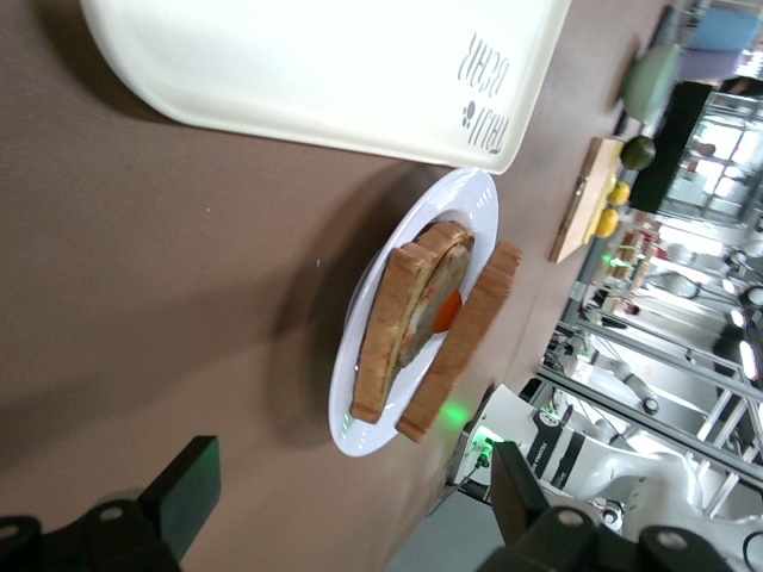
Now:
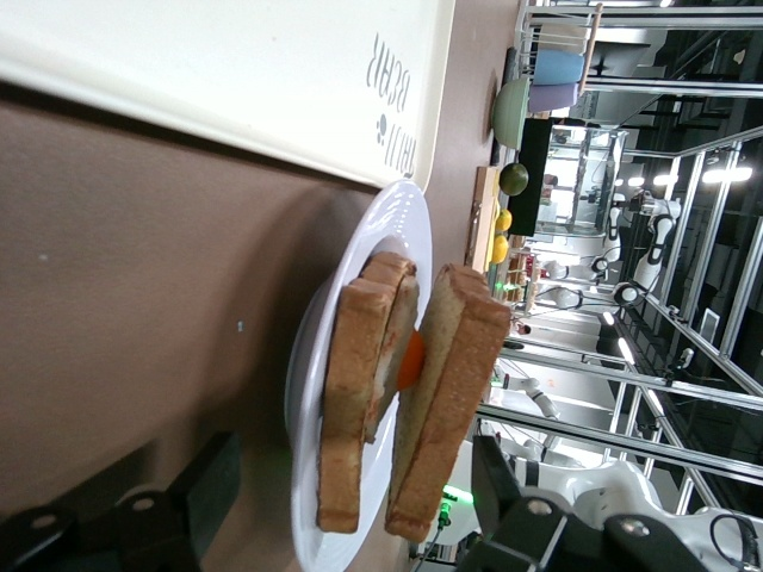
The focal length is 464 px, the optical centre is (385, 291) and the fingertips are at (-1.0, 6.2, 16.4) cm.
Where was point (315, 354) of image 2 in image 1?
[362, 292]
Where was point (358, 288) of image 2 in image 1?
[403, 252]
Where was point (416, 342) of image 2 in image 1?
[455, 299]
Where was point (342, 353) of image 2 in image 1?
[384, 295]
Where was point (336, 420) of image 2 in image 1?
[374, 341]
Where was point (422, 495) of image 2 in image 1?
[423, 408]
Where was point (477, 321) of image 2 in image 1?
[482, 291]
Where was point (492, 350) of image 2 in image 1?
[489, 315]
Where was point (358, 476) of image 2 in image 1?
[383, 385]
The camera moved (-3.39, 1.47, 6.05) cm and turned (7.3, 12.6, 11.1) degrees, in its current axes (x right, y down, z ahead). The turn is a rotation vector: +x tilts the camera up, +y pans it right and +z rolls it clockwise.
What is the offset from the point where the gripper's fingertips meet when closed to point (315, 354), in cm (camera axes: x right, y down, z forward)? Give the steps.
Match in image 1: (362, 292)
Lens distortion: small
Without the rotation = (362, 292) rotated by (-7.3, -12.6, -11.1) degrees = (263, 367)
Parallax in x = 263 − 315 = -52 px
Pixels from centre = 263 − 385 = -122 px
Depth = (focal length × move right − pixels from centre × move ahead) / parallax = (464 × (-3.39) − (-122) × 6.05) / (-52) = (-1572.96 − (-738.1)) / (-52) = -834.86 / (-52) = 16.1 cm
Right of the camera = (x − centre x) × depth / focal length = (315 − 385) × 16.1 / 464 = -2.4 cm
Down from the camera = (y − centre y) × depth / focal length = (354 − 291) × 16.1 / 464 = 2.2 cm
Offset = (right, down, depth) − fingertips = (-2.4, 2.2, 16.1) − (-1.0, 6.2, 16.4) = (-1.4, -4.0, -0.3) cm
Between the fingers? no
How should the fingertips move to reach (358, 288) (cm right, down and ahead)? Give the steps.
Match in image 1: (403, 252)
Lens distortion: small
Without the rotation = (403, 252) rotated by (-7.3, -12.6, -11.1) degrees = (298, 318)
Parallax in x = 298 − 358 = -60 px
Pixels from centre = 298 − 385 = -87 px
Depth = (focal length × move right − pixels from centre × move ahead) / parallax = (464 × (-3.39) − (-87) × 6.05) / (-60) = (-1572.96 − (-526.35)) / (-60) = -1046.61 / (-60) = 17.4 cm
Right of the camera = (x − centre x) × depth / focal length = (358 − 385) × 17.4 / 464 = -1.0 cm
Down from the camera = (y − centre y) × depth / focal length = (288 − 291) × 17.4 / 464 = -0.1 cm
Offset = (right, down, depth) − fingertips = (-1.0, -0.1, 17.4) − (-1.0, 6.2, 16.4) = (0.0, -6.3, 1.0) cm
Between the fingers? no
